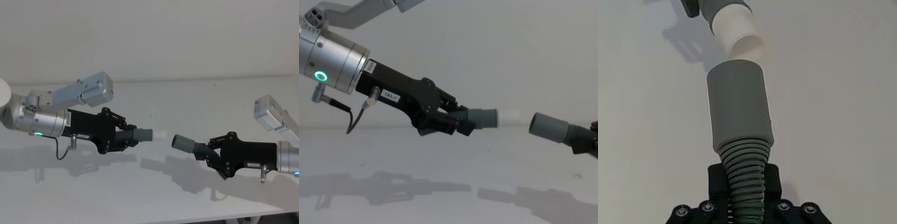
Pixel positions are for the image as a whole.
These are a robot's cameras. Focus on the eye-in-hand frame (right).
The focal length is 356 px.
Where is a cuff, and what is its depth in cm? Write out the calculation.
Location: (741, 102)
Edge pixels: (710, 109), (766, 100)
Apparent span = sqrt((766 - 710)**2 + (109 - 100)**2) = 57 px
Actual span ~ 2.7 cm
Depth = focal length * actual span / apparent span = 356 * 2.7 / 57 = 16.9 cm
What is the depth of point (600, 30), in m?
0.40
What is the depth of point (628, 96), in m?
0.34
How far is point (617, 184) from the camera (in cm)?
27.7
